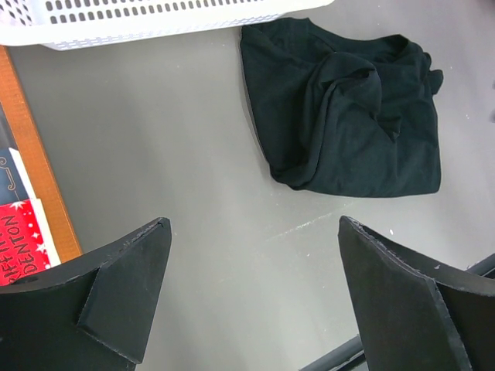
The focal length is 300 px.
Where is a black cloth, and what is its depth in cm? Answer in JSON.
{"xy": [344, 112], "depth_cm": 39.4}
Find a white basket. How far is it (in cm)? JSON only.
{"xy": [63, 25], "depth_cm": 24.1}
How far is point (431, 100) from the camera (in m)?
0.43
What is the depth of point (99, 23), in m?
0.25
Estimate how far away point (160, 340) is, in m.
0.36
